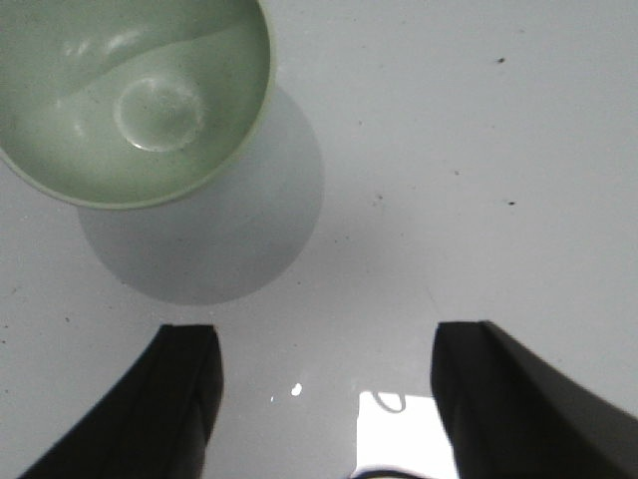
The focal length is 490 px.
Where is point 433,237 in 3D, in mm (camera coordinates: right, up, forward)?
(64, -5, 268)

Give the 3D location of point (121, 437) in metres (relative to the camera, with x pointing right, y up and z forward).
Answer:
(-0.031, -0.033, 0.078)

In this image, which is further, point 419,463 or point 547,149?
point 547,149

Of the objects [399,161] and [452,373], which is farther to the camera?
[399,161]

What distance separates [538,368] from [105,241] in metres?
0.24

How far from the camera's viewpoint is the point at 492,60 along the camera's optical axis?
11.11 inches

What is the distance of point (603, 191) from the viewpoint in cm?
27.1

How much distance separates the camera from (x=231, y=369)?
0.855 ft

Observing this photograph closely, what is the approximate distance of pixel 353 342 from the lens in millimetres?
262

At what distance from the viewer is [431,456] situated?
0.25 m

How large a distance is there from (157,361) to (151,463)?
0.083 feet

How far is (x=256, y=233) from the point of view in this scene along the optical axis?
0.27m

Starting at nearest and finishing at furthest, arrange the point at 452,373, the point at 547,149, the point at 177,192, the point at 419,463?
the point at 452,373
the point at 177,192
the point at 419,463
the point at 547,149

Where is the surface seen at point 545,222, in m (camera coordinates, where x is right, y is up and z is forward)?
(0.125, 0.003, 0.269)

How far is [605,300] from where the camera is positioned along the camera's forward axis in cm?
26.2

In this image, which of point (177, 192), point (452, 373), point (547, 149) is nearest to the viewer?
point (452, 373)

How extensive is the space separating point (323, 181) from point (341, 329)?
82mm

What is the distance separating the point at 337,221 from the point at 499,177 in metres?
0.09

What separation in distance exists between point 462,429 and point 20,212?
0.871 ft

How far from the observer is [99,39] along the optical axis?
28.4 centimetres

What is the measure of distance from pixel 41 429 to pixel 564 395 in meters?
0.27

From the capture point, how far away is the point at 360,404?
258mm

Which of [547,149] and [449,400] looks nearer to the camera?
[449,400]
